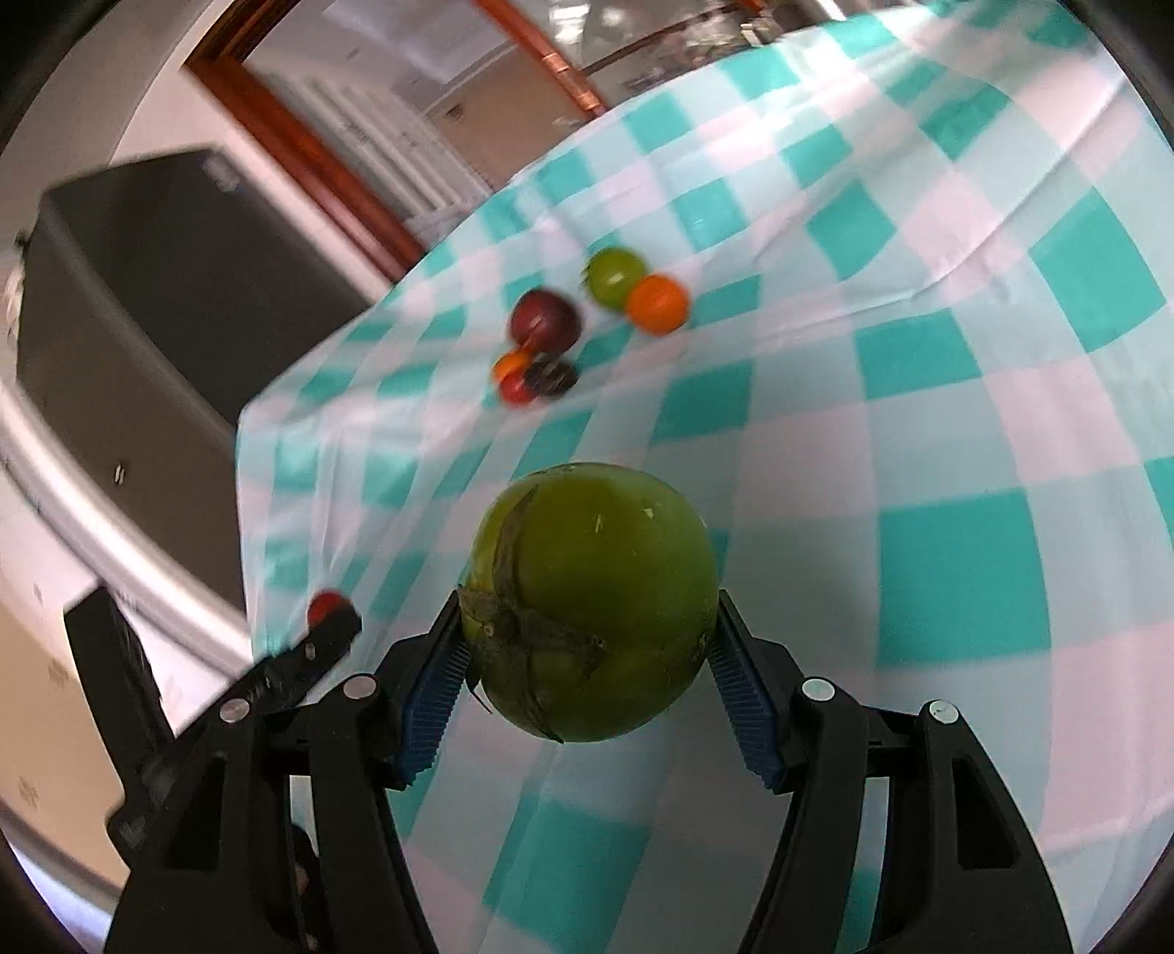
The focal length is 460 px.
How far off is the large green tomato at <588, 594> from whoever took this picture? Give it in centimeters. 9.1
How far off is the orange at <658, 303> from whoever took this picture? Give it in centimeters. 28.9
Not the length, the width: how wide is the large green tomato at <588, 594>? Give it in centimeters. 5.7
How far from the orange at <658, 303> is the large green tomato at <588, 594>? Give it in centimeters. 25.1
